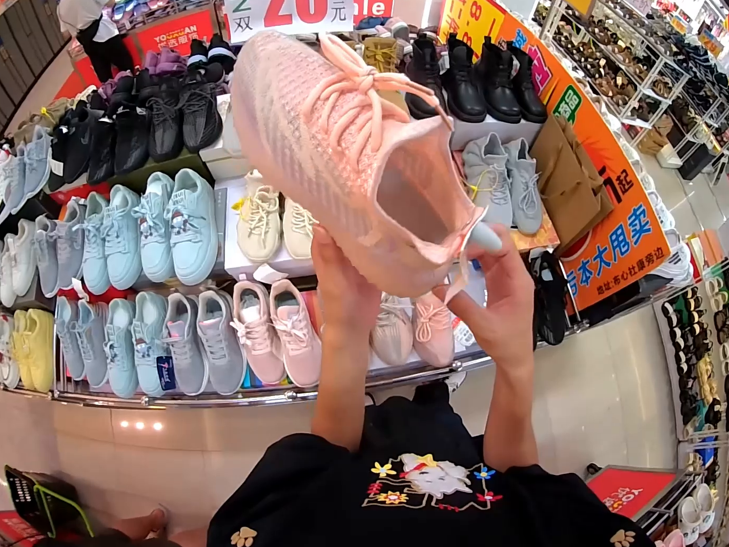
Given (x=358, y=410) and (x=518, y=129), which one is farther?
(x=518, y=129)

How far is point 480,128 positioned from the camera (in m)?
0.733

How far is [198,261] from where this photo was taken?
1.971 feet

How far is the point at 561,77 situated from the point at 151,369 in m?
1.255

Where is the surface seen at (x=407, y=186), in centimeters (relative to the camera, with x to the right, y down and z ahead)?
(3.2, -6.5, 23.8)

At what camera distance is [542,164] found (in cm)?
74.4

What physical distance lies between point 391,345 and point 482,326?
452mm

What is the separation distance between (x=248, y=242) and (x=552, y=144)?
0.774 m

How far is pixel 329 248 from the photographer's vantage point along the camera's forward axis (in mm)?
243

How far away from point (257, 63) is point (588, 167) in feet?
2.565

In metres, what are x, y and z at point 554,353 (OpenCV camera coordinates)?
(1.086, 0.471, 1.587)

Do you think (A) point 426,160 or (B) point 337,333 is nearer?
(A) point 426,160

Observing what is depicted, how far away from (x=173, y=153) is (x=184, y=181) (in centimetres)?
7.5

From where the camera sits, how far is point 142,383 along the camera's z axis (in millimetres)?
602

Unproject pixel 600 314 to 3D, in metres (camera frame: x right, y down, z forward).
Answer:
(0.616, 0.117, 0.681)

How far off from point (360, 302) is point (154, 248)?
0.538 meters

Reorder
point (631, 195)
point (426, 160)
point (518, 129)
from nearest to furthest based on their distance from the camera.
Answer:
1. point (426, 160)
2. point (631, 195)
3. point (518, 129)

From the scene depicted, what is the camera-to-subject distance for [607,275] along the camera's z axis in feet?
2.073

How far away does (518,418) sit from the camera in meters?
0.309

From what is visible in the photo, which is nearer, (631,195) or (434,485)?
(434,485)

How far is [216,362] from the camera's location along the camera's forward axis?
63.4 cm

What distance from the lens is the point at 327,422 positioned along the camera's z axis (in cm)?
38.0

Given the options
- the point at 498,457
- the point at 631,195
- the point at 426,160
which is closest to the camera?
the point at 426,160
